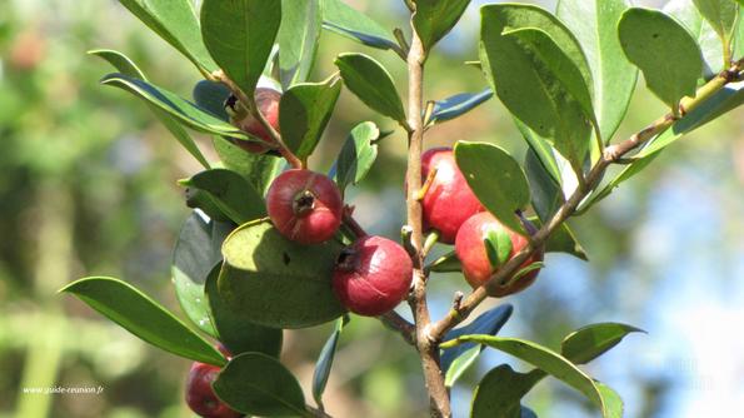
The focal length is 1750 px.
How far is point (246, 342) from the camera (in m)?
0.558
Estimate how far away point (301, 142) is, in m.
0.521
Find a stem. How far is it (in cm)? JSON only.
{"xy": [578, 199], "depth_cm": 50.9}
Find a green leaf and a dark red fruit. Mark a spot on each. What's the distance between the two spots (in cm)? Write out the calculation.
Green leaf: at (539, 75), depth ≈ 49.8 cm
Dark red fruit: at (447, 195), depth ≈ 53.3 cm
Offset in the image plane ≈ 4.2 cm
Depth offset = 53.3 − 49.8 = 3.5 cm
Distance = √(offset in the image plane² + depth offset²) = √(4.2² + 3.5²) = 5.5 cm
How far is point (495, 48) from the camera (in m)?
0.493
